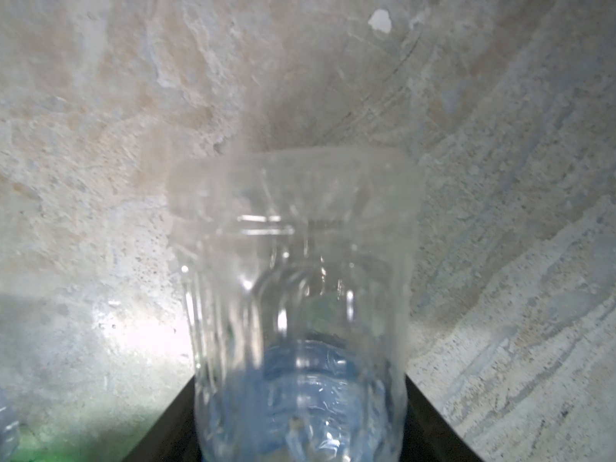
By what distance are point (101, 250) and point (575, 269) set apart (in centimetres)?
20.6

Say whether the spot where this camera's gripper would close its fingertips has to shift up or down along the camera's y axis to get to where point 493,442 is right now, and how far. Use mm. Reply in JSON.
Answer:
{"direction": "down", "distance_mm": 50}

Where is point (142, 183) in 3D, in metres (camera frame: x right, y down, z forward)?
(-0.067, -0.018, 0.102)

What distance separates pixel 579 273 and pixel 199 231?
0.17 metres

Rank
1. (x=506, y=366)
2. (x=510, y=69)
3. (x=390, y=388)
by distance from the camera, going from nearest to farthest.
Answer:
(x=390, y=388) < (x=510, y=69) < (x=506, y=366)

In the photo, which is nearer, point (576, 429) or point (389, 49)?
point (389, 49)

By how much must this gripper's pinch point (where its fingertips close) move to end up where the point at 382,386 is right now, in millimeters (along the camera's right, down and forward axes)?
(29, -2, -8)

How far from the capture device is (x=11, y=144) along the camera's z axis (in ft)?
0.31

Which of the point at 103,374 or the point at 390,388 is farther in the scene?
the point at 103,374

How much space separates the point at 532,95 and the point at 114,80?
16.2 centimetres

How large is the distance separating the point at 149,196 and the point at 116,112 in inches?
1.25

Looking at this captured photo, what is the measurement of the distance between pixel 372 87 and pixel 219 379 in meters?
0.11

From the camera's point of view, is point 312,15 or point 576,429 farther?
point 576,429

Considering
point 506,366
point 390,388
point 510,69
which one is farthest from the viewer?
point 506,366

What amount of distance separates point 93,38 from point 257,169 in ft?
0.24

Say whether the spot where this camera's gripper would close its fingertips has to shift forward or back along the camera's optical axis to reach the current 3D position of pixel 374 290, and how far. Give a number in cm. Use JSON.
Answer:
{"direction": "forward", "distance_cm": 2.1}

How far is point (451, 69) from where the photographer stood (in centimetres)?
10.2

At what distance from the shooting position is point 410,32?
0.10 metres

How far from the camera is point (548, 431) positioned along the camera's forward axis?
0.448 ft

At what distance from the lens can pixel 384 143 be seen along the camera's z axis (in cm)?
10.5

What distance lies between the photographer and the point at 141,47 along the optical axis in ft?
0.30

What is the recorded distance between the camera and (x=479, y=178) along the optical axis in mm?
111

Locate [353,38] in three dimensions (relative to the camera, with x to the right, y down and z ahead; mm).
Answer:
(17, -68, 97)

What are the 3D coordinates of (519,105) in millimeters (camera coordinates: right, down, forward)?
(84, -47, 106)

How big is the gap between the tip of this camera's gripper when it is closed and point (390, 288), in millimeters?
53

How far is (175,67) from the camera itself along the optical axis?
0.311 ft

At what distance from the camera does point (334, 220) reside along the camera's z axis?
109 mm
